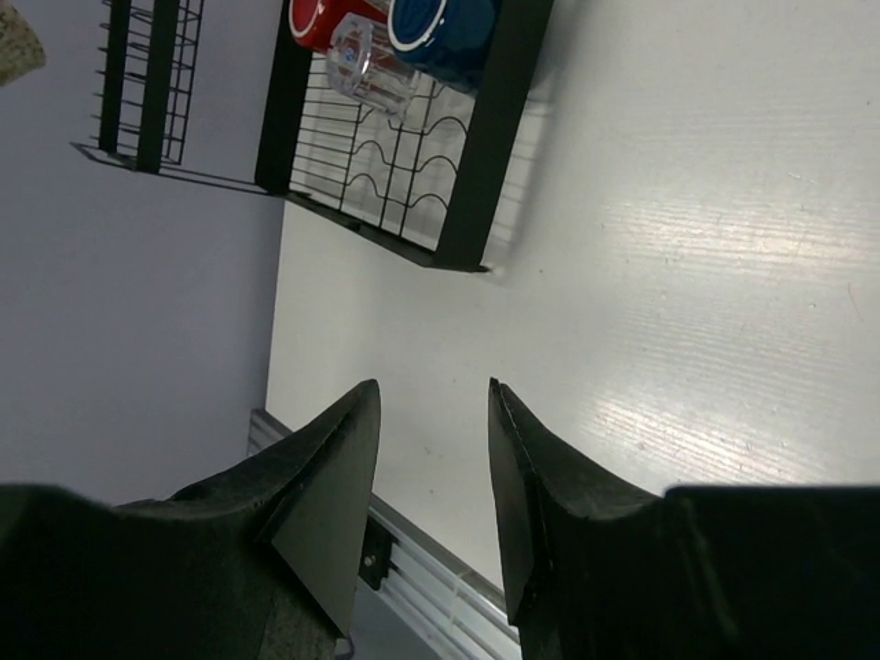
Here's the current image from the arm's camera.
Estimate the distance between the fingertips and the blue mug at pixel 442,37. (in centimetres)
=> Roughly 31.8cm.
